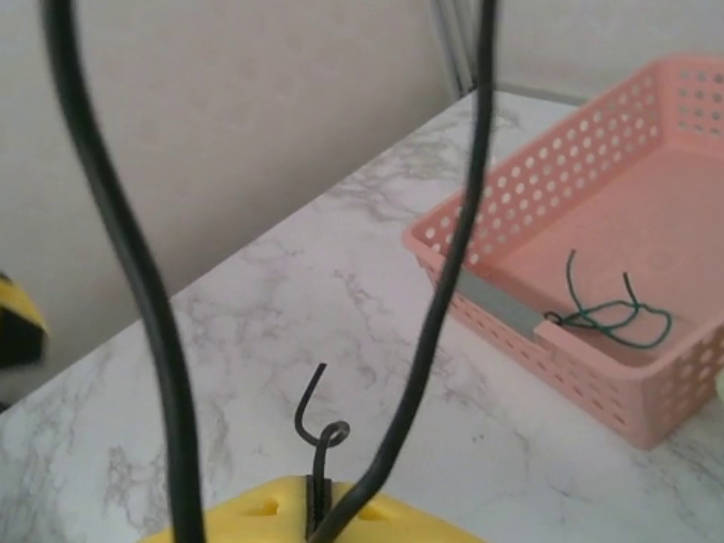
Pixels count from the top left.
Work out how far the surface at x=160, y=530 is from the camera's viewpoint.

16.6 inches

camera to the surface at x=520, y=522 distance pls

13.7 inches

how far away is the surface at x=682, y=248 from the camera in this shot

18.2 inches

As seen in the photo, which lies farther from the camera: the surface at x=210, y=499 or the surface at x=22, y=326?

The surface at x=210, y=499

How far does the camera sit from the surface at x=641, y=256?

18.5 inches

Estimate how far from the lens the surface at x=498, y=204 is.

19.3 inches

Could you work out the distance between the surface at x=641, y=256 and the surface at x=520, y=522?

9.1 inches

